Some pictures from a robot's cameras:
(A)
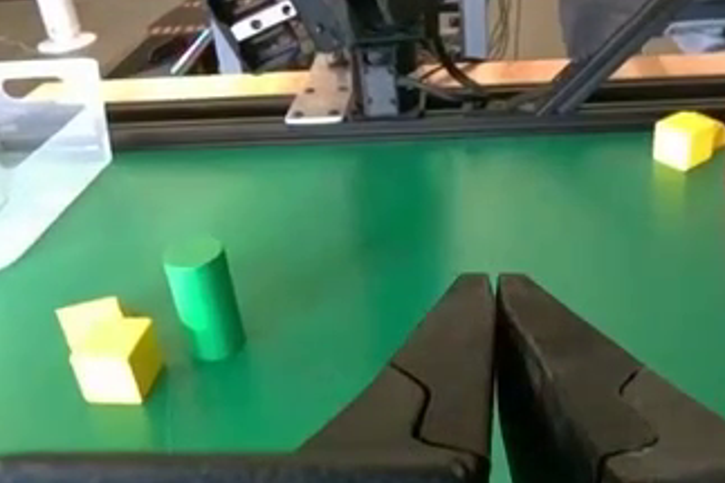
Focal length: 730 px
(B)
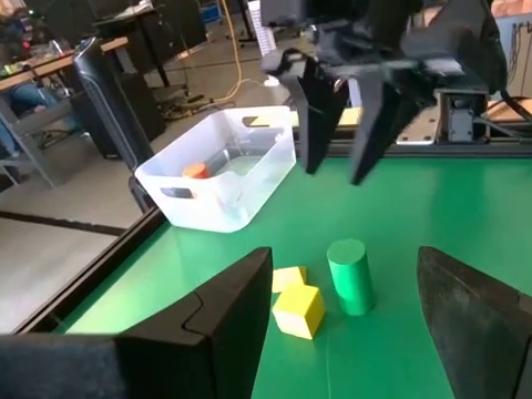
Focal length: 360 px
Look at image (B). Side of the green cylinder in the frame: right.
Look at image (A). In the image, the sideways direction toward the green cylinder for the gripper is left.
